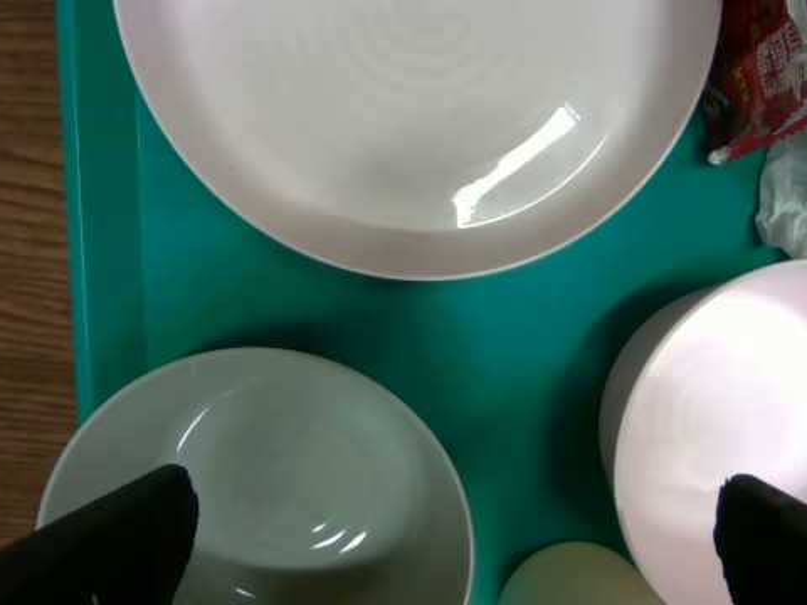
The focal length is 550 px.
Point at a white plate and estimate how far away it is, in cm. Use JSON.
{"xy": [407, 116], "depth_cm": 18.5}
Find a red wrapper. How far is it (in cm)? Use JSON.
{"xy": [769, 68], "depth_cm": 15.8}
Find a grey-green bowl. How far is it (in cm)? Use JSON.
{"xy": [256, 488], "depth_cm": 19.3}
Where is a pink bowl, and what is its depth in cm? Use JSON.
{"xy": [785, 412], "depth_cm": 20.6}
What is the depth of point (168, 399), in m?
0.16
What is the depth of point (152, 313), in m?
0.19
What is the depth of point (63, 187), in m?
0.18
